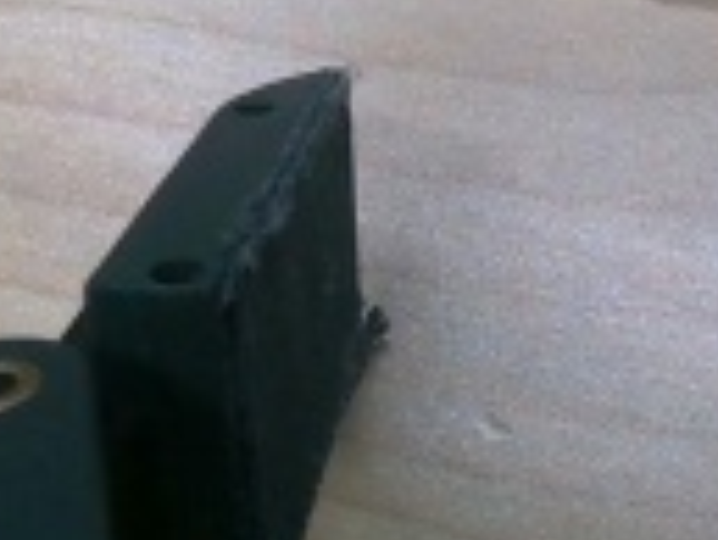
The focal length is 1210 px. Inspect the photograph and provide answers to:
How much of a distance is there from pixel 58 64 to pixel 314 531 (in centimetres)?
5.5

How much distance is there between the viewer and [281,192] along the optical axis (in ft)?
0.258

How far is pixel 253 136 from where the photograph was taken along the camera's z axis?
85 mm

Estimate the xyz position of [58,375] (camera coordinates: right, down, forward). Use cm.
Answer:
(-1.6, 0.5, 7.0)

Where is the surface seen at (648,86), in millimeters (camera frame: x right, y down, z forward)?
(29, -18, 117)

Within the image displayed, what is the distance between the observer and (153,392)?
71mm

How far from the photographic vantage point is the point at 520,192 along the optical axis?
0.114 m

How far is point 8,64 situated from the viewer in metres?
0.128

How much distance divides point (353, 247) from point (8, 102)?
49 millimetres

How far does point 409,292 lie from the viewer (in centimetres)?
11.2

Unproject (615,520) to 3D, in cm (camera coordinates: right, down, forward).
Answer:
(2.2, 2.1, 10.2)

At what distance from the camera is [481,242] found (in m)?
0.113

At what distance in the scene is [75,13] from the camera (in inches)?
5.08

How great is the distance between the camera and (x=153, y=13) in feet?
0.419
